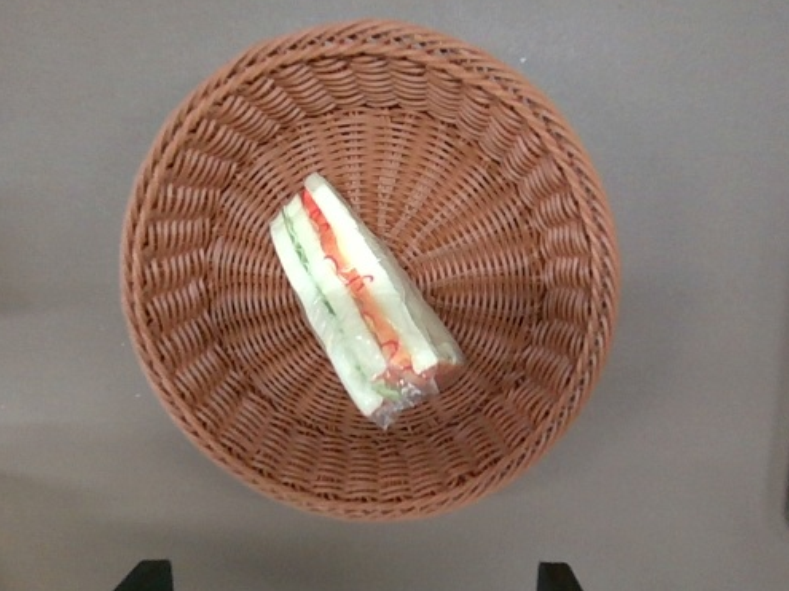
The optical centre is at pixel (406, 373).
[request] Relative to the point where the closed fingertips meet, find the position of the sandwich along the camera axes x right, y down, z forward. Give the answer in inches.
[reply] [-0.5, -3.6, 6.2]
